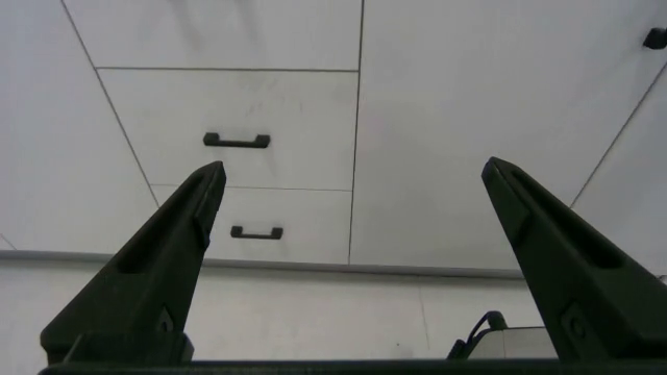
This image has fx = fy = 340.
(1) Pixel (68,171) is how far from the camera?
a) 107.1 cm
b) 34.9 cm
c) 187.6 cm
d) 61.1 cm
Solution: d
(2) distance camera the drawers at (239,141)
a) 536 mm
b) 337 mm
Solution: a
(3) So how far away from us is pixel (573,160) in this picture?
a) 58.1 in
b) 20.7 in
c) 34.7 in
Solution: b
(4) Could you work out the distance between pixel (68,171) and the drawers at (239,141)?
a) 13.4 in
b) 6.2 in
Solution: a
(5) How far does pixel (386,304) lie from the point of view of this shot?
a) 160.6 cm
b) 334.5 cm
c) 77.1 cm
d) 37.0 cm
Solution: c
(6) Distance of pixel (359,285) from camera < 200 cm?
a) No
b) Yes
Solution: b
